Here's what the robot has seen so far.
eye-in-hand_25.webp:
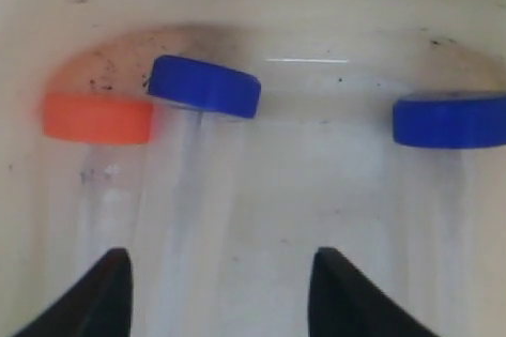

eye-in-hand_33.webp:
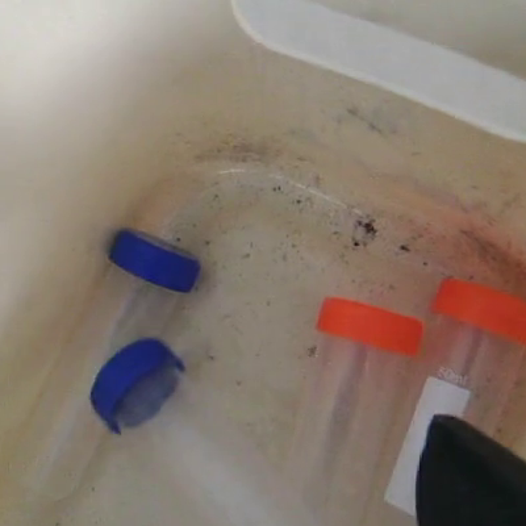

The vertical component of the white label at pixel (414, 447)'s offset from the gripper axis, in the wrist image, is 0.9cm up.
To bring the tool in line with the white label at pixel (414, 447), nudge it right.
